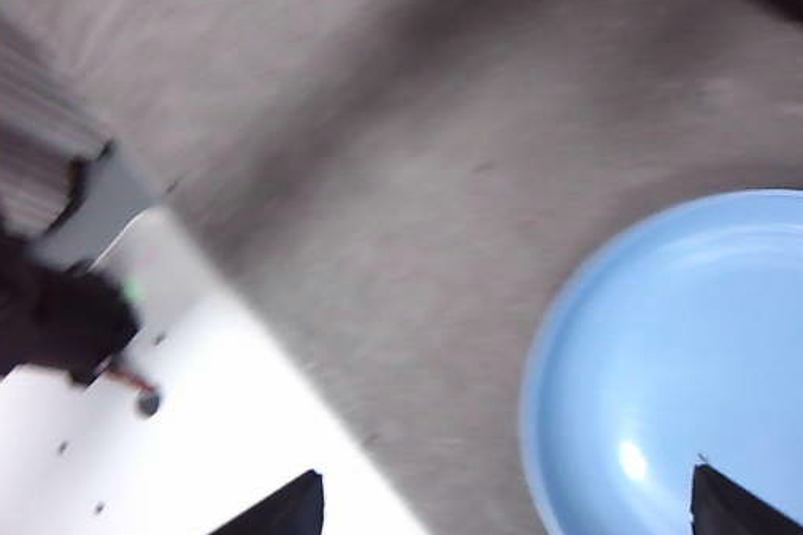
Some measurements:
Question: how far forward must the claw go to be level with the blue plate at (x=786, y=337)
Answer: Roughly 19.2 centimetres ahead of the tips.

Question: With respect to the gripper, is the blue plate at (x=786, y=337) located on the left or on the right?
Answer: For the blue plate at (x=786, y=337), it's right.

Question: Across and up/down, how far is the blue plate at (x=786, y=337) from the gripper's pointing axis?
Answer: Go 12.5 centimetres to the right and 5.1 centimetres down.

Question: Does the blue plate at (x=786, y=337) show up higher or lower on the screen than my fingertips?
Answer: In the image, the blue plate at (x=786, y=337) appears higher than the fingertips.

